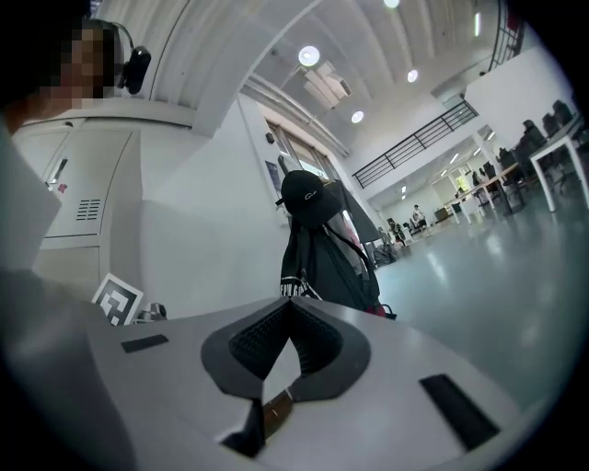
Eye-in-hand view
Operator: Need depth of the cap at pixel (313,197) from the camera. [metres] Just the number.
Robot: 0.482
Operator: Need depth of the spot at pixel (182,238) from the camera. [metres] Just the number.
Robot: 0.690
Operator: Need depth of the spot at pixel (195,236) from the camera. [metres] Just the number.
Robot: 0.751
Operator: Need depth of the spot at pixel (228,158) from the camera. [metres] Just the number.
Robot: 1.212
